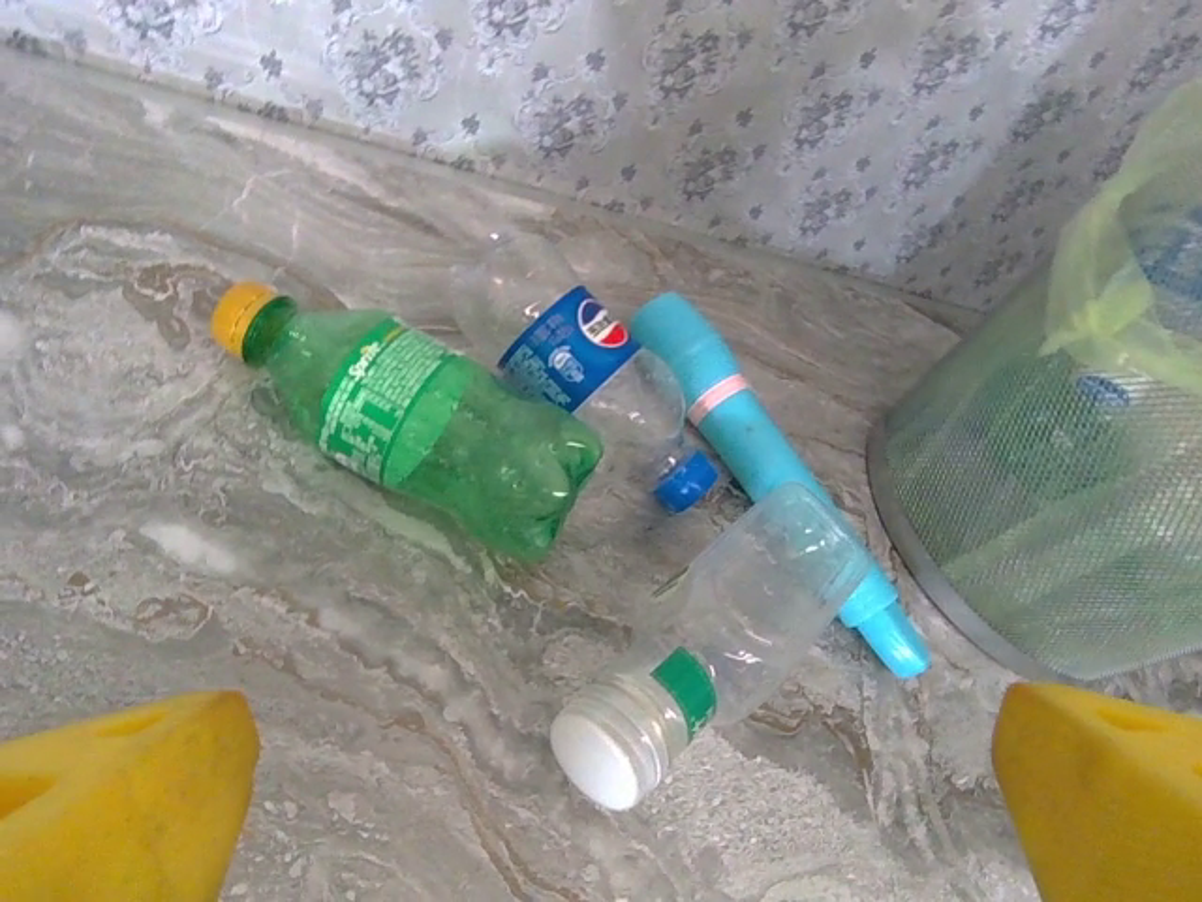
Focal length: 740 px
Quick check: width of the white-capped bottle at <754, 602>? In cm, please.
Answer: Around 5.7 cm, I'd say.
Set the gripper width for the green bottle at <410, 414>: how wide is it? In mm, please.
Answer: roughly 59 mm
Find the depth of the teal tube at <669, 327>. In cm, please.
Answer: Roughly 39.6 cm.
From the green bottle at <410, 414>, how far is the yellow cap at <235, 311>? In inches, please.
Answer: It's about 3.4 in.
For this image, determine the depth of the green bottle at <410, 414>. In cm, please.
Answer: Roughly 26.7 cm.
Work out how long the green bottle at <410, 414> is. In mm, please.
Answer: 159 mm.
